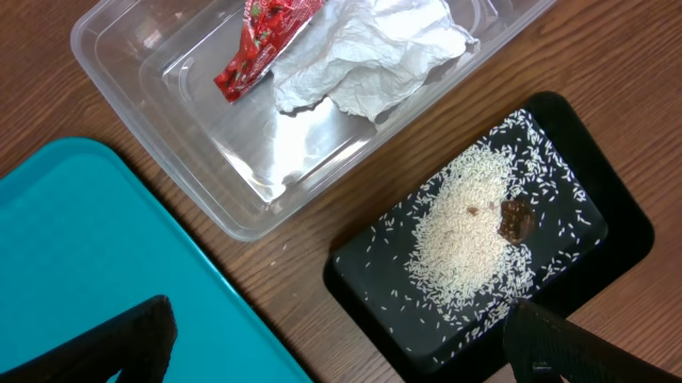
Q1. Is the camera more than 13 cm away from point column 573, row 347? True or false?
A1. False.

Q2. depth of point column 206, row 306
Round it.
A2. Roughly 34 cm.

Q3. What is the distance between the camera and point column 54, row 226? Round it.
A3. Roughly 33 cm.

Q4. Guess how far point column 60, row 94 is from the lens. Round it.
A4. Roughly 32 cm.

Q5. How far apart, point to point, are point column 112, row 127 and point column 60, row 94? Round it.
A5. Roughly 6 cm.

